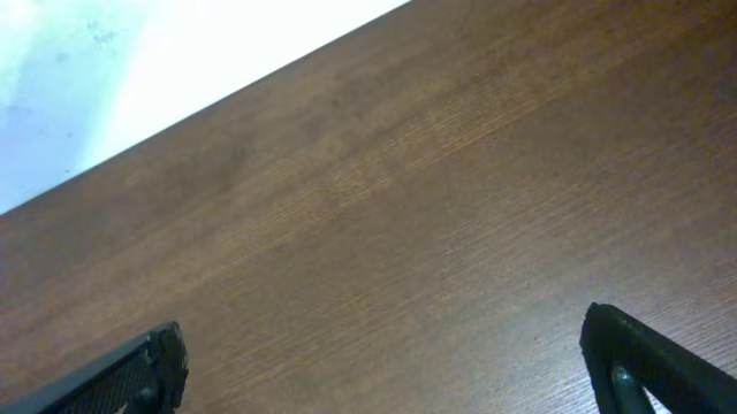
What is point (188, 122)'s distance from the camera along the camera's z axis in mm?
352

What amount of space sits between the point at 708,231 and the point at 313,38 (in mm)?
373

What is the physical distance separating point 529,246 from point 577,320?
68 mm

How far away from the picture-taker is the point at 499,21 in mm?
342

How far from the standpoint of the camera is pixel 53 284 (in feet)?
1.11

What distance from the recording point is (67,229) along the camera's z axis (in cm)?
34.6

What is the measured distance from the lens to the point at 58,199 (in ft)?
1.15

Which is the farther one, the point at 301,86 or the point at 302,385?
the point at 301,86

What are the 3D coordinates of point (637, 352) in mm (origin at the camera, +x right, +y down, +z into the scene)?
(54, 29, 74)

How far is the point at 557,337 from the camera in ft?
0.97

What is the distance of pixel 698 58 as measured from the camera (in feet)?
1.05

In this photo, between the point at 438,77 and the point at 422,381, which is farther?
the point at 438,77

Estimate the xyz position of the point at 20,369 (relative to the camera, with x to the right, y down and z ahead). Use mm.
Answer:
(-305, 145, 328)

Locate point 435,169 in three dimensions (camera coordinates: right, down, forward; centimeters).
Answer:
(6.1, -3.1, 32.5)

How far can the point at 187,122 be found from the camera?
0.35 m

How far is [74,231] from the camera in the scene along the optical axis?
0.34 metres

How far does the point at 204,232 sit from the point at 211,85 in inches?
5.40

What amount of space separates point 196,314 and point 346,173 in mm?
179

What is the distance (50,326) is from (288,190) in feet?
0.81

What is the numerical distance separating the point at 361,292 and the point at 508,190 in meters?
0.15

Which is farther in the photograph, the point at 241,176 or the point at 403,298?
the point at 241,176
